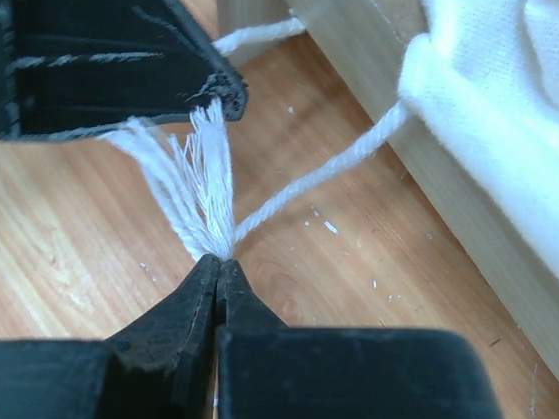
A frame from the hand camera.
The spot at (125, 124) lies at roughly 13.3 cm from the camera.
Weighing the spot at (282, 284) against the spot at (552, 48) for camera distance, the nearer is the spot at (552, 48).
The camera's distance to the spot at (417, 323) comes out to 23.6 cm.
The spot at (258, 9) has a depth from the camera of 20.3 cm.
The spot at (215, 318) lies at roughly 9.5 cm from the camera.
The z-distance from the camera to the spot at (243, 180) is 23.9 cm.
